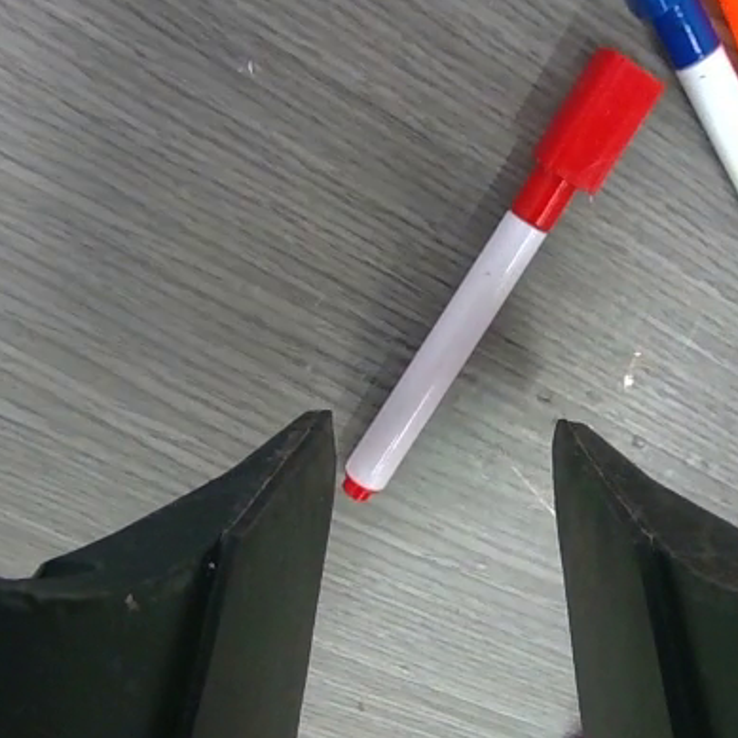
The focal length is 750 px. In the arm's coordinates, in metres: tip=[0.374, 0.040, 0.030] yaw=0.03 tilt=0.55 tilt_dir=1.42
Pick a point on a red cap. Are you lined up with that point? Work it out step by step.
Red cap: pixel (600, 120)
Going straight down, the gripper lands at: (437, 411)
Offset right in the picture ≈ 0.029 m
Offset up in the picture ≈ 0.060 m
Picture right, in the arm's axes = (cos(yaw), sin(yaw)) = (cos(0.03), sin(0.03)) = (1.000, 0.030)
Picture up, in the arm's axes = (-sin(yaw), cos(yaw)) = (-0.030, 1.000)
Move = offset right * picture right + offset up * picture up = 0.029 * (1.000, 0.030) + 0.060 * (-0.030, 1.000) = (0.027, 0.061) m
New position = tip + move = (0.374, 0.040) + (0.027, 0.061) = (0.401, 0.101) m
Distance to move = sqrt(0.027^2 + 0.061^2) = 0.067 m
Lined up (within 0.02 m)? 0.067 >= 0.02, so no
